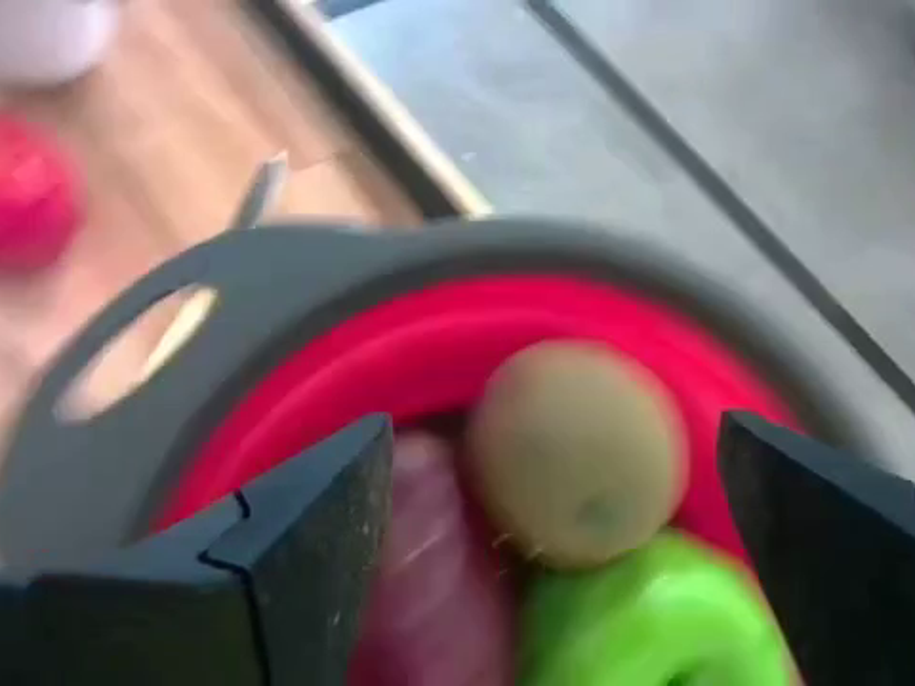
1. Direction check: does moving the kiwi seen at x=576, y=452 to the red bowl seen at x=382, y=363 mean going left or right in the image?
Left.
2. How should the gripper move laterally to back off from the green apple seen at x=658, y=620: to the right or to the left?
Left.
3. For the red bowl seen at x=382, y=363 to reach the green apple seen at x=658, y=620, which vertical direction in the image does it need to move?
Down.
